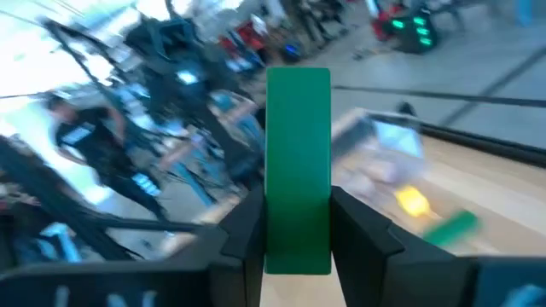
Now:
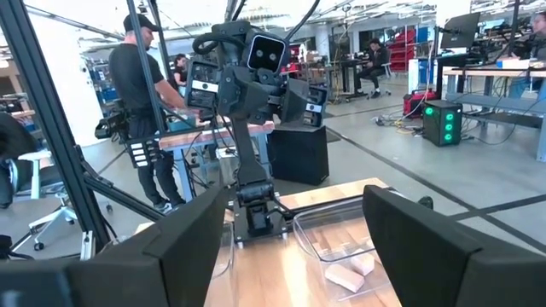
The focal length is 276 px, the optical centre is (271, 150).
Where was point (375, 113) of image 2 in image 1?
[351, 51]
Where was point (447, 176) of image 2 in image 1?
[438, 78]
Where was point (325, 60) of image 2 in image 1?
[284, 22]
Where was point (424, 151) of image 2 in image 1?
[409, 65]
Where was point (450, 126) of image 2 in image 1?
[423, 30]
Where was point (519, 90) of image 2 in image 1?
out of view
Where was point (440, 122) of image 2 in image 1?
[414, 30]
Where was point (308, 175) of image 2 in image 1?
hidden
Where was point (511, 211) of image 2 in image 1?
[511, 83]
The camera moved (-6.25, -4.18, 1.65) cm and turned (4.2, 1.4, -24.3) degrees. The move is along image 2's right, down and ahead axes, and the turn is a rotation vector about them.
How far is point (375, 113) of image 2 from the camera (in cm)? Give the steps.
In image 1: (351, 51)
Lens distortion: small
Corrected for the turn = (351, 51) rotated by (-4.2, -1.4, 24.3) degrees = (371, 112)
Parallax in x = 371 - 375 = -4 px, too small to triangulate
Estimated depth ~ 494.2 cm
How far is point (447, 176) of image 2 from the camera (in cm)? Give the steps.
In image 1: (438, 78)
Lens distortion: small
Corrected for the turn = (438, 78) rotated by (-4.2, -1.4, 24.3) degrees = (438, 171)
Parallax in x = 438 - 447 = -9 px, too small to triangulate
Estimated depth ~ 252.0 cm
